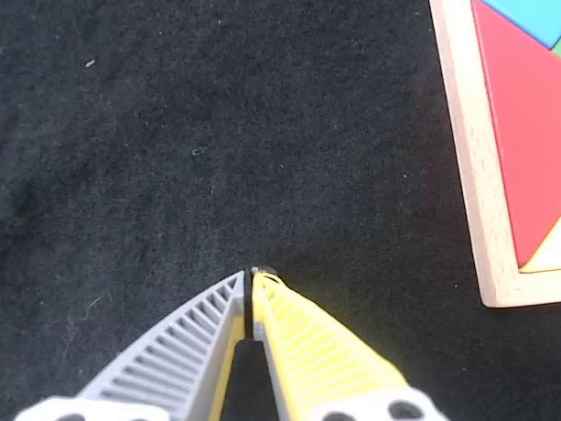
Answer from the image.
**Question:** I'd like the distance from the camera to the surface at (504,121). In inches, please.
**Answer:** 5.6 inches

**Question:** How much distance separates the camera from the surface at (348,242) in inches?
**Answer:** 5.6 inches

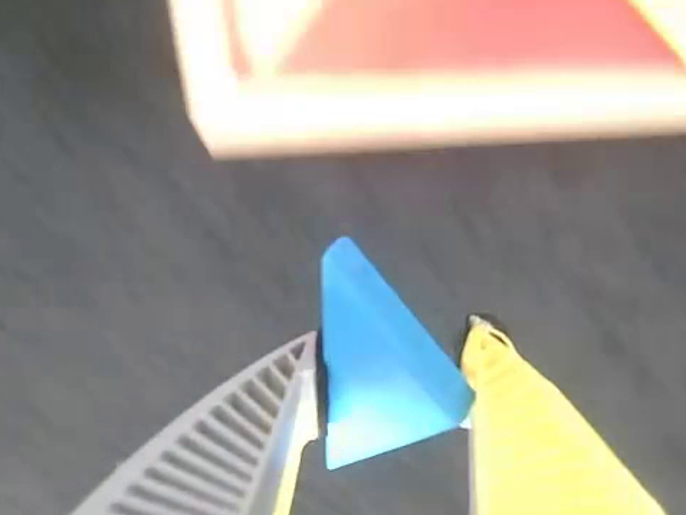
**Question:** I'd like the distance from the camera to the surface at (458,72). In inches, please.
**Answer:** 5.8 inches

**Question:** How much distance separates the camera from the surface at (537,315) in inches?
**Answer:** 6.9 inches

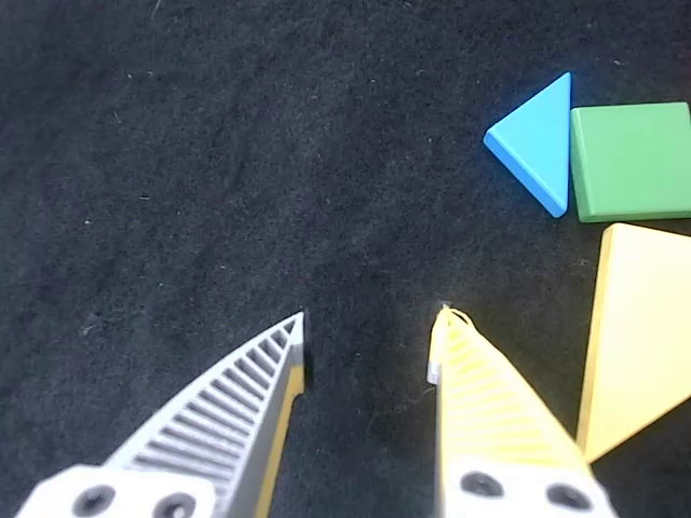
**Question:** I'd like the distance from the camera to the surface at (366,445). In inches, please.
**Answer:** 5.5 inches

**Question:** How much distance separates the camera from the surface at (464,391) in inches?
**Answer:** 4.1 inches

